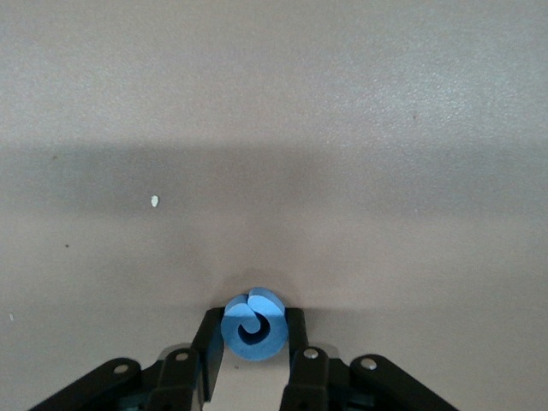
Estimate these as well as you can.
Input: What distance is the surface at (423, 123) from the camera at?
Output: 13.9 centimeters
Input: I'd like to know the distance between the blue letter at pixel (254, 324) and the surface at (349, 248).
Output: 5.5 centimeters
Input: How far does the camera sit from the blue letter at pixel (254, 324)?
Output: 14.9 centimeters
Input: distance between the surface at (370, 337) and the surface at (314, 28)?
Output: 14.0 centimeters
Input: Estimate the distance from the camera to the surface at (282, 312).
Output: 14.9 centimeters
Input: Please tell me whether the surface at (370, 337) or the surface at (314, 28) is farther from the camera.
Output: the surface at (370, 337)
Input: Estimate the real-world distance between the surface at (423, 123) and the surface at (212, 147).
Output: 9.0 centimeters
